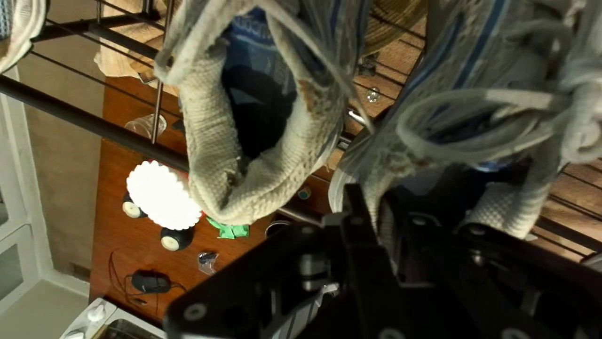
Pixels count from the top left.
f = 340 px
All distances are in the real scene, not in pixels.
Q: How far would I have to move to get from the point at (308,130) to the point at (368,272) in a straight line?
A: ~84 mm.
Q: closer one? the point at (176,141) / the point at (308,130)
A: The point at (308,130).
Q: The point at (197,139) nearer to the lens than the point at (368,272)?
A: No.
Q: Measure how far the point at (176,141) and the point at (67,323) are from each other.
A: ~2156 mm.
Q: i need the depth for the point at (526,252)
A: ~108 mm.
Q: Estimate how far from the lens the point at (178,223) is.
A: ~670 mm.
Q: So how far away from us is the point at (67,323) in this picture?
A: ~2124 mm.
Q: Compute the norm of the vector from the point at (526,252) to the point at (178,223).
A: ~648 mm.
